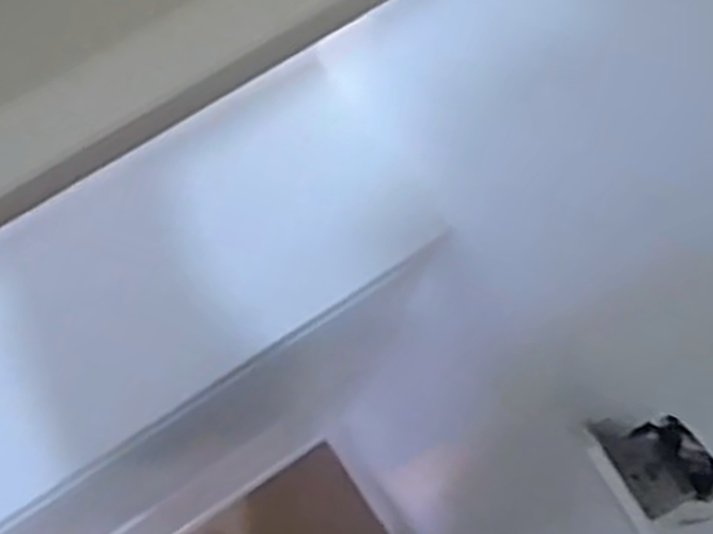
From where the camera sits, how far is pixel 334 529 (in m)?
1.814

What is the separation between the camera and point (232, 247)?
72.3 centimetres

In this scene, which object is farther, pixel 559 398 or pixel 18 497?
pixel 559 398

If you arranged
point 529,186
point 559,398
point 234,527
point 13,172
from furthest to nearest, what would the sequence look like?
point 234,527 → point 559,398 → point 529,186 → point 13,172

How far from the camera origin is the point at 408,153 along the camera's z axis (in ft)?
2.303

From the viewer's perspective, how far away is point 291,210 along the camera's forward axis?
0.721m

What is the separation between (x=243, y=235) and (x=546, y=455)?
335 mm

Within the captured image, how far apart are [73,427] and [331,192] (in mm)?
259

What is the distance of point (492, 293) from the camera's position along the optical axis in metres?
0.757

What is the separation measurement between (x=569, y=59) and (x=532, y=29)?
0.027 m

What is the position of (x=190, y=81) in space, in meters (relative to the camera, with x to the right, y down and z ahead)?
(-0.054, -0.060, 0.305)

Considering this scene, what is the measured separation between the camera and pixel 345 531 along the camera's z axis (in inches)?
71.49

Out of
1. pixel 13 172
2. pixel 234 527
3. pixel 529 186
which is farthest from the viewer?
pixel 234 527

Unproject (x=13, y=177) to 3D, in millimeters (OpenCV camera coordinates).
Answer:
(-106, -28, 285)

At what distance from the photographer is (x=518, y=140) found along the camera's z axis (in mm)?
646

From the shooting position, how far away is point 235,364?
0.710 meters

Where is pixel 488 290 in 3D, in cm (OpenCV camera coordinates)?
(10.1, 1.8, 75.9)

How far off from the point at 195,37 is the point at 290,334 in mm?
433

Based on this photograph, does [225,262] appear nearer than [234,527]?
Yes

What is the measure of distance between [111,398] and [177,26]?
17.53 inches

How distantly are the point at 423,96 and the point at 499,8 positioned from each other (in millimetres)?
126

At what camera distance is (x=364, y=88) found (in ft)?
2.303
